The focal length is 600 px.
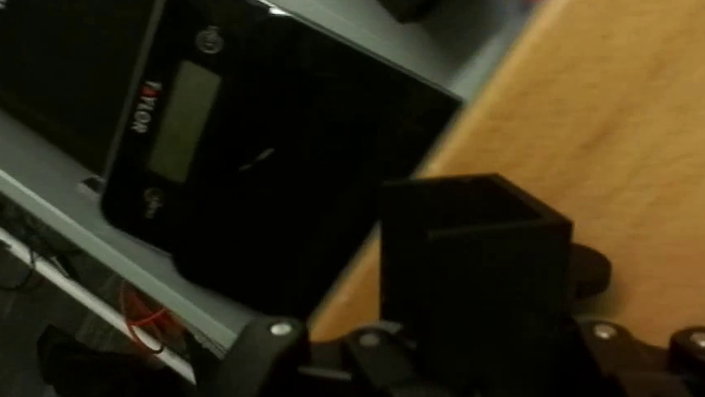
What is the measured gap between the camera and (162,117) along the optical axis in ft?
1.013

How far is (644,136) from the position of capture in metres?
0.149

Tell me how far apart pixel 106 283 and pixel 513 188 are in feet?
4.737

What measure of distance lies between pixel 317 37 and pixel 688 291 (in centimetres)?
18.7

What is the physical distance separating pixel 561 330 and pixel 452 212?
0.037m

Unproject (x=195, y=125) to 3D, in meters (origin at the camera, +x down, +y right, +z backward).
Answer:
(-0.036, -0.078, -0.305)

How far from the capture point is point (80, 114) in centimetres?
32.4

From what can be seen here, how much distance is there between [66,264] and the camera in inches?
57.02

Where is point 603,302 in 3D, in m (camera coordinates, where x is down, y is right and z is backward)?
(0.029, 0.070, -0.164)

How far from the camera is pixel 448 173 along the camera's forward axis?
0.165 m

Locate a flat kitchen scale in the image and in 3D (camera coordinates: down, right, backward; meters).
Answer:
(311, 130), at (-0.032, -0.019, -0.289)

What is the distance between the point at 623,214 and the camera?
6.14 inches

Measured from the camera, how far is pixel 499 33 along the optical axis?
28.4 cm

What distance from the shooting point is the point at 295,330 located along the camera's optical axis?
4.88 inches

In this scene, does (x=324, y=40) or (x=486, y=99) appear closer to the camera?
(x=486, y=99)

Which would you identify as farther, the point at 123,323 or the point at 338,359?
the point at 123,323

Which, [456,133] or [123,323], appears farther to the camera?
[123,323]

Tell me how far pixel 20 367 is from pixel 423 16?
1.699 metres
